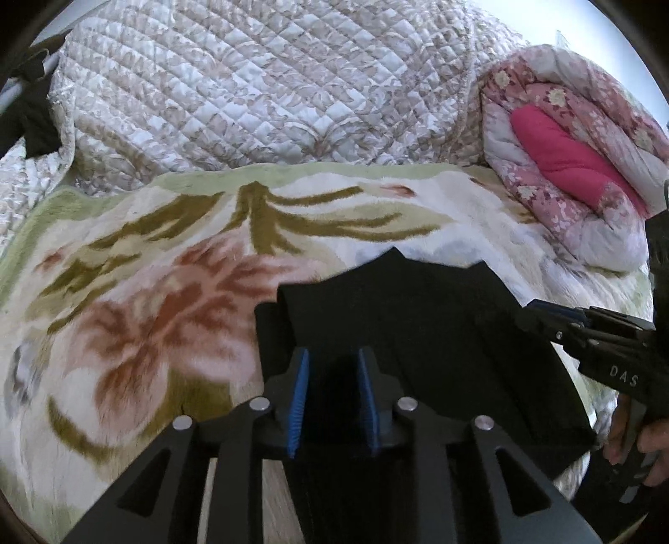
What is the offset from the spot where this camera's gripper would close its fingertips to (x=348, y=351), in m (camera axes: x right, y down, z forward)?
(0.010, 0.000, 0.006)

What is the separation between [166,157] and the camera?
312mm

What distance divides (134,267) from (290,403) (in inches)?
9.06

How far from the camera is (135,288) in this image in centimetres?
19.4

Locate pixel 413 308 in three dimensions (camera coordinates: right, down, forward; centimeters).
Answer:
(5.7, 1.4, 17.0)

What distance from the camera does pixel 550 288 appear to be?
0.721 feet

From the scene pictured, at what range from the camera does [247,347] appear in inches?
6.33

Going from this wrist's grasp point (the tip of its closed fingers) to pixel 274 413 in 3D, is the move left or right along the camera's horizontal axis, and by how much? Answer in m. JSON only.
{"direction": "left", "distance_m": 0.018}

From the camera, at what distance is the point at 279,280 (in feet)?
0.701

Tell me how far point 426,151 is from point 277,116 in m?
0.298

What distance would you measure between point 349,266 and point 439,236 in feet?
0.378

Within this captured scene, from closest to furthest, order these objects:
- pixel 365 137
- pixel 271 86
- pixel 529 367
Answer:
pixel 529 367 < pixel 271 86 < pixel 365 137

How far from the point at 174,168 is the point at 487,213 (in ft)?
1.581

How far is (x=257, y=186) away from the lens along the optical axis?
30.7 cm

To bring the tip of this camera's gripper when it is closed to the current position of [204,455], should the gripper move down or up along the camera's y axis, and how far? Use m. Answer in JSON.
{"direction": "down", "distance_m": 0.017}

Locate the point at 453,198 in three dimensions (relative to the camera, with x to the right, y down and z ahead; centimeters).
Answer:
(18.6, -13.5, 34.1)

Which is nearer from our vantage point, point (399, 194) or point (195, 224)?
point (195, 224)

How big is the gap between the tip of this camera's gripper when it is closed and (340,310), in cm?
3.1

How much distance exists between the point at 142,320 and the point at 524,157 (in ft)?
2.192

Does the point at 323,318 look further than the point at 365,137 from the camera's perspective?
No

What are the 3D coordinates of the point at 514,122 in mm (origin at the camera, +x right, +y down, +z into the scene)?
(372, -333, 337)

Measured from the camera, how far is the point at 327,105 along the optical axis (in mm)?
341

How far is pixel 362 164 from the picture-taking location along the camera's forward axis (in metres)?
0.428

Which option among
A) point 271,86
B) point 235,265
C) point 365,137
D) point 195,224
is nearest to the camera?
point 235,265

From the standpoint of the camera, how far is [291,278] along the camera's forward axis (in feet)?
0.710

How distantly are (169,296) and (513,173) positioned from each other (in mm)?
601

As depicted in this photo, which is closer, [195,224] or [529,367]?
[529,367]
